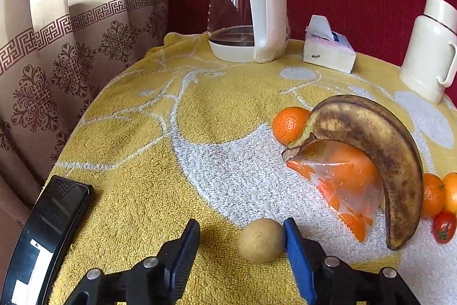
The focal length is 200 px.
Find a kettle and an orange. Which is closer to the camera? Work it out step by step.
Kettle: at (247, 28), depth ≈ 26.8 cm
Orange: at (289, 122), depth ≈ 15.4 cm
Depths: 15.4 < 26.8
Closer to the camera: orange
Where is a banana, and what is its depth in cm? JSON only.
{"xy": [353, 120], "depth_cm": 9.8}
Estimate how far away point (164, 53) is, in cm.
30.1
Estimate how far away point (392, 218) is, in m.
0.099
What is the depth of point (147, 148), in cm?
17.2
